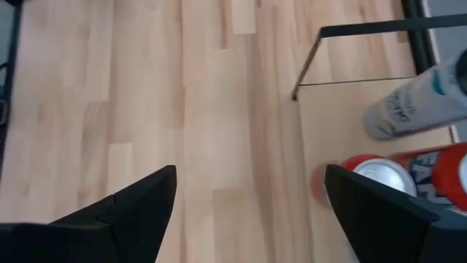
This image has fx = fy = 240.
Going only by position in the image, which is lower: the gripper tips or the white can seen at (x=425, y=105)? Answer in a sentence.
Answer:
In the image, the gripper tips appear lower than the white can seen at (x=425, y=105).
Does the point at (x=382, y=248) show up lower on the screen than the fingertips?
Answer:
Yes.
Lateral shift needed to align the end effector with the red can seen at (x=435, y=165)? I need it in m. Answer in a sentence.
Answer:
The horizontal offset in the image from the tool tip to the red can seen at (x=435, y=165) is 0.178 m right.
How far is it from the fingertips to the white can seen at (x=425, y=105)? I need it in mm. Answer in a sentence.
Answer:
The white can seen at (x=425, y=105) lies roughly 198 mm from the fingertips.
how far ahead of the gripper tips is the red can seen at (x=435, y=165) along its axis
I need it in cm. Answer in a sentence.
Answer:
Looking down the gripper's axis, the fingertips are behind the red can seen at (x=435, y=165) by 9.7 cm.
